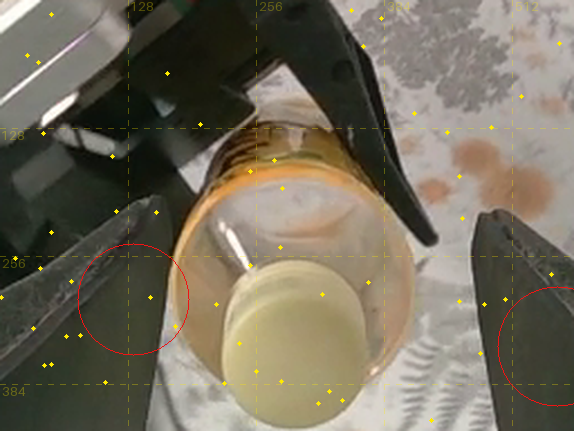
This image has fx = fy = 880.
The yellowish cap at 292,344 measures 29 mm across.
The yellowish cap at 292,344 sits 175 mm from the camera.
